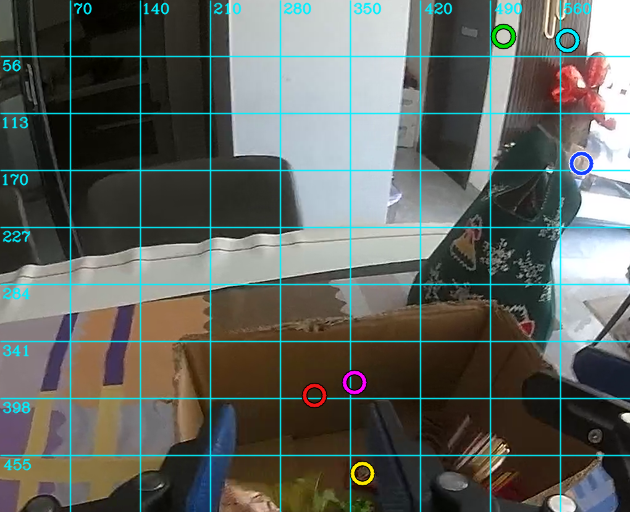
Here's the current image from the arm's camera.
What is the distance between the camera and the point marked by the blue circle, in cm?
The camera sees the point marked by the blue circle at a depth of 208.8 cm.
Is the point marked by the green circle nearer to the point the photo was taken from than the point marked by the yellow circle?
no
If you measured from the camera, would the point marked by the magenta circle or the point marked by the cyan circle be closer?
In this photo, of the point marked by the magenta circle and the point marked by the cyan circle, the one closer to the camera is the point marked by the magenta circle.
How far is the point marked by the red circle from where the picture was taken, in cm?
The point marked by the red circle lies at roughly 27.5 cm from the camera.
